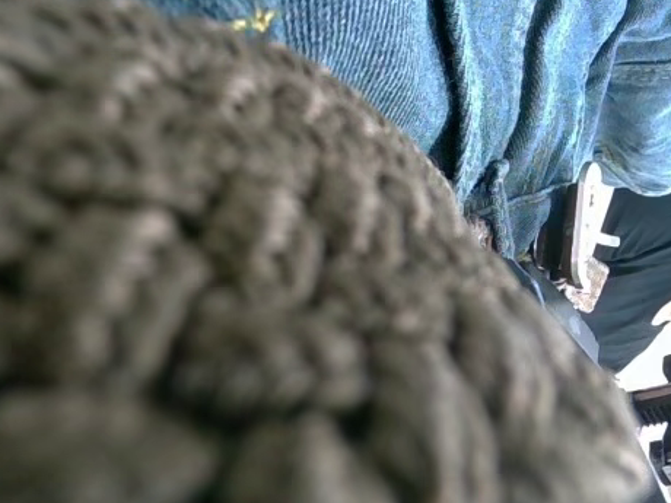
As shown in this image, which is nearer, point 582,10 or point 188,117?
point 188,117

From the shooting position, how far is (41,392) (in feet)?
0.213

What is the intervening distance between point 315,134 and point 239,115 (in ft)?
0.043

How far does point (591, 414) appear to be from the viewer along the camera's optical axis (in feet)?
0.280

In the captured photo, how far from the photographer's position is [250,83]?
9.3 centimetres

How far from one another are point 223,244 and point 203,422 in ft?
0.076

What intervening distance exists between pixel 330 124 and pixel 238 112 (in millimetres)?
17

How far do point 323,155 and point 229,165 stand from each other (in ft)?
0.054

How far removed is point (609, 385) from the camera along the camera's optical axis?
0.093 metres

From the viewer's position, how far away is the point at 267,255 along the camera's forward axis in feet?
0.257

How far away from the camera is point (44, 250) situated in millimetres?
71

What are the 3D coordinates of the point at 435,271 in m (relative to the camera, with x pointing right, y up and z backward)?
(0.016, -0.003, -0.091)

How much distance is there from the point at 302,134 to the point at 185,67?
0.78 inches

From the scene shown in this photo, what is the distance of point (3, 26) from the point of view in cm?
7.9

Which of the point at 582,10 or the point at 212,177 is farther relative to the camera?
the point at 582,10

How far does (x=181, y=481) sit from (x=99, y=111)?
4.9 centimetres

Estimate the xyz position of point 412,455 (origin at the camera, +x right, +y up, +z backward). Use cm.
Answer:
(1.0, -2.6, -7.1)

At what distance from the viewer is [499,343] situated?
8.6 cm

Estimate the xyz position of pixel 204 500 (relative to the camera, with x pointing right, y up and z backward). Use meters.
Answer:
(-0.015, -0.028, -0.065)

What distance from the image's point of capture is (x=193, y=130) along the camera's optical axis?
83 millimetres
